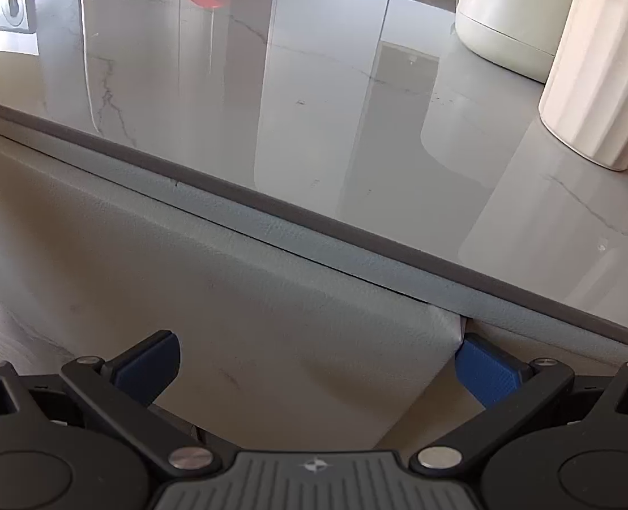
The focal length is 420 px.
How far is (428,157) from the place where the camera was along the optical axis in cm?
17.6

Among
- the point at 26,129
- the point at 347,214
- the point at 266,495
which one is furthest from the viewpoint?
the point at 26,129

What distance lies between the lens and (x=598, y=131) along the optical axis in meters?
0.192

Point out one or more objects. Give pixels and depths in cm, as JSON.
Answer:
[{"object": "ribbed cream mug", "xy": [620, 39], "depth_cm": 15.4}]

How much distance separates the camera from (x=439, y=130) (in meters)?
0.196

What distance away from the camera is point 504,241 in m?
0.145

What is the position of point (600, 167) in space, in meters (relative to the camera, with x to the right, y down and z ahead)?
(0.172, -0.050, 0.207)

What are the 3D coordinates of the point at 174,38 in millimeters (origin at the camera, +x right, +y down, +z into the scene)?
(-91, -139, 236)

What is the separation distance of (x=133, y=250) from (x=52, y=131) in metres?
0.068

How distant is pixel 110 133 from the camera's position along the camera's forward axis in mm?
155

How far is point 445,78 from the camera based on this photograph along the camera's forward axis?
0.823ft

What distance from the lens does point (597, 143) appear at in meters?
0.197

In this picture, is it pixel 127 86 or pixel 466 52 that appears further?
pixel 466 52

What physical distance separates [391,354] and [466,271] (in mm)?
45

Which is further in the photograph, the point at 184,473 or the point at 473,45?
the point at 473,45

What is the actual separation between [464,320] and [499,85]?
0.204 m

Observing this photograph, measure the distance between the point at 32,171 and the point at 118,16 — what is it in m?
0.173

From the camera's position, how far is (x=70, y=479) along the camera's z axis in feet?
0.153
